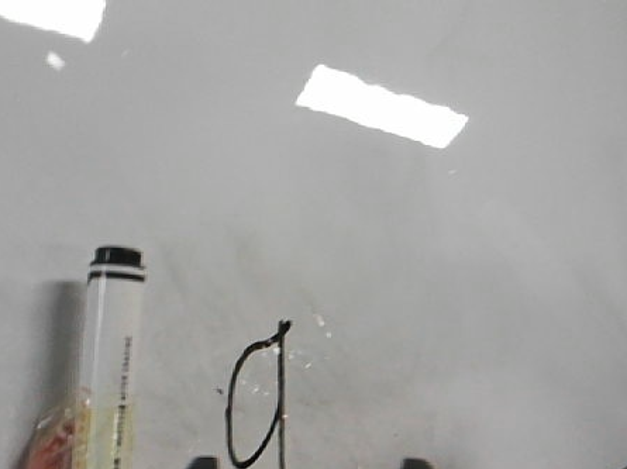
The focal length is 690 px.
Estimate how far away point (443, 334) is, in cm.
37.0
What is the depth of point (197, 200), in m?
0.247
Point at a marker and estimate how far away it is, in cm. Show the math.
Location: (102, 454)
Endpoints: (78, 419), (132, 424)
Size in the image = sqrt((132 - 78)^2 + (424 - 419)^2) = 54 px
Actual size ≈ 1.4 cm
Distance = focal length * actual size / size in the image = 690 * 1.4 / 54 = 17.9 cm
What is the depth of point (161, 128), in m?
0.235
